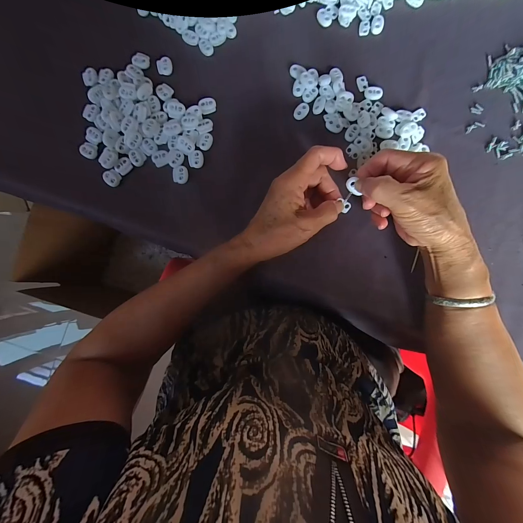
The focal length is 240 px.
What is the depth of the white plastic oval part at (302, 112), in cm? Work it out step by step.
Opposite edges: (301, 102), (301, 120)
True size ≈ 2.2 cm
Size in pixels = 120 - 102 = 18 px
Depth = focal length × true size / size in pixels = 240 × 2.2 / 18 = 29.3 cm
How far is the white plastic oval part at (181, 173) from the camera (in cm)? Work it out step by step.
Opposite edges: (180, 165), (180, 184)
True size ≈ 2.4 cm
Size in pixels = 184 - 165 = 19 px
Depth = focal length × true size / size in pixels = 240 × 2.4 / 19 = 30.3 cm
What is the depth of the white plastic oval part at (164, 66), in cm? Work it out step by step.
Opposite edges: (164, 56), (164, 76)
True size ≈ 2.6 cm
Size in pixels = 76 - 56 = 20 px
Depth = focal length × true size / size in pixels = 240 × 2.6 / 20 = 31.2 cm
